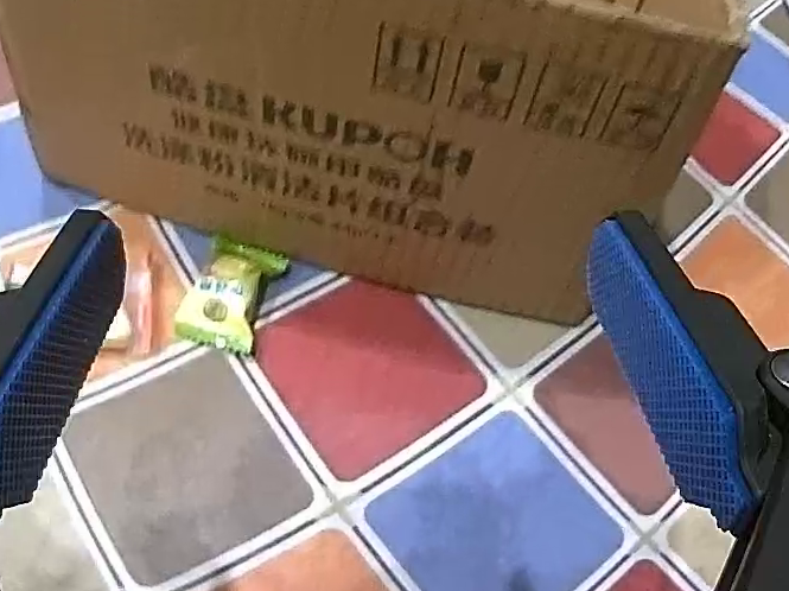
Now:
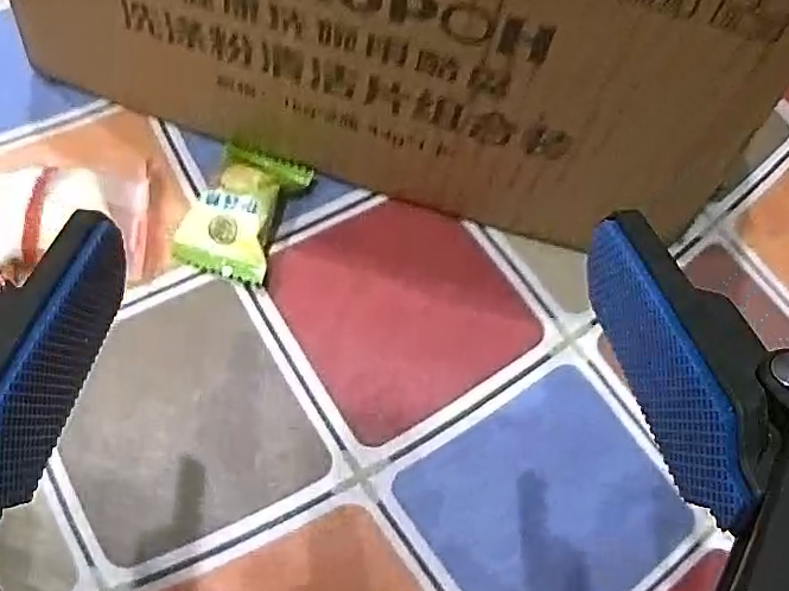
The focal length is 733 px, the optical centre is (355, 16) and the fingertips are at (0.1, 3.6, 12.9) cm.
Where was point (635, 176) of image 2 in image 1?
[551, 257]
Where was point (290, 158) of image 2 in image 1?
[268, 247]
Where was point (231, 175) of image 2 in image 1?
[220, 264]
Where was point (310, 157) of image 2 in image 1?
[285, 246]
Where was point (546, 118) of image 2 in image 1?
[474, 214]
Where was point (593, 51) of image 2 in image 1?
[506, 165]
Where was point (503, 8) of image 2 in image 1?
[432, 135]
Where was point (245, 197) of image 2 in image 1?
[232, 282]
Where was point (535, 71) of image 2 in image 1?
[461, 181]
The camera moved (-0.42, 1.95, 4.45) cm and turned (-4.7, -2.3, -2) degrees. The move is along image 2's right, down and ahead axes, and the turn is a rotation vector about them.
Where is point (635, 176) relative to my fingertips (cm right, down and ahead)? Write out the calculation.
Same point in image 1: (551, 257)
Lens distortion: noticeable, but triangulation still works here
With the camera's turn undone = (551, 257) rotated by (4.7, 2.3, 2) degrees = (570, 201)
Shift in x = 570 - 635 = -65 px
Pixels from centre = 570 - 355 = 215 px
Depth = (focal length * move right - pixels from centre * move ahead) / shift = (733 * (-0.42) - 215 * 4.45) / (-65) = (-307.86 - 956.75) / (-65) = -1264.61 / (-65) = 19.5 cm
Right of the camera ~ 7.9 cm
Down from the camera ~ 4.5 cm
Offset = (right, down, depth) - fingertips = (7.9, 4.5, 19.5) - (0.1, 3.6, 12.9) = (7.8, 0.9, 6.6) cm
Between the fingers? no
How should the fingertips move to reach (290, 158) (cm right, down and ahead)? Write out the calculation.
Same point in image 1: (268, 247)
Lens distortion: too large to triangulate
Estimated depth ~ 23.5 cm
Right of the camera = (x - centre x) * depth / focal length = (290 - 355) * 23.5 / 733 = -2.1 cm
Down from the camera = (y - centre y) * depth / focal length = (158 - 16) * 23.5 / 733 = 4.6 cm
Offset = (right, down, depth) - fingertips = (-2.1, 4.6, 23.5) - (0.1, 3.6, 12.9) = (-2.2, 1.0, 10.6) cm
Between the fingers? no
